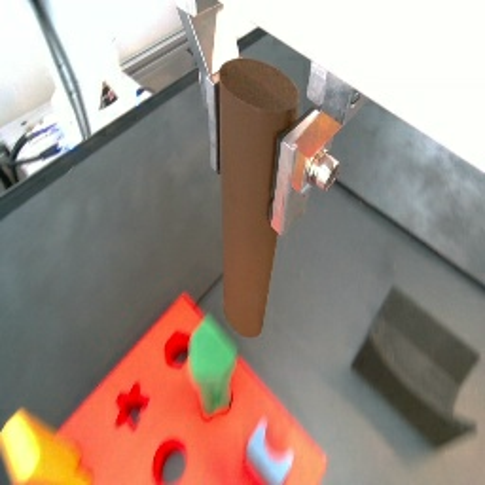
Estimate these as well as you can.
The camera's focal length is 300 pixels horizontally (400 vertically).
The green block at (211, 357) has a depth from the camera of 25.7 cm.
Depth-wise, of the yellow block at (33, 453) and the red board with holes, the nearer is the yellow block.
